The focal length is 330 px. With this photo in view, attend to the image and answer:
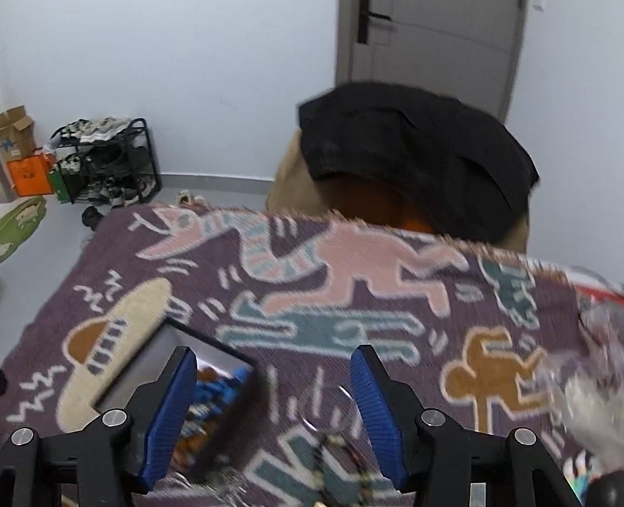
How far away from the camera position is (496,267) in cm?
43.7

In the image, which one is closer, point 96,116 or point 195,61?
point 195,61

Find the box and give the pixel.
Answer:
(159,356)

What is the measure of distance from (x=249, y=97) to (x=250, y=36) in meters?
0.33

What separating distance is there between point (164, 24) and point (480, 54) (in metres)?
1.53

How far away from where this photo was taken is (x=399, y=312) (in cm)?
38.7

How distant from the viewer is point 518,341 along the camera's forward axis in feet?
1.18

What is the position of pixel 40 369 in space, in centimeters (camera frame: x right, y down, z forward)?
(-31.1, 13.3, 27.1)

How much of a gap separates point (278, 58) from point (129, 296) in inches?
55.40

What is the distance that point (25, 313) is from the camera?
1121 mm

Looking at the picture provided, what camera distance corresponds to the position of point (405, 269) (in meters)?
0.44

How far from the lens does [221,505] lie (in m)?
0.21

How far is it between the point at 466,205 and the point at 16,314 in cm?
180.7

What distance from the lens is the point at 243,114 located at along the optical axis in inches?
62.49

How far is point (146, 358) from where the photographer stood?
0.27m

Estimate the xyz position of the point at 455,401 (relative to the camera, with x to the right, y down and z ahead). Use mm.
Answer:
(155, 151, 301)

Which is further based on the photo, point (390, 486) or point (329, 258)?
point (329, 258)

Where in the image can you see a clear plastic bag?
(617, 383)

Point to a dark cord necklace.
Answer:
[340, 464]

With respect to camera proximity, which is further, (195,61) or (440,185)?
(195,61)
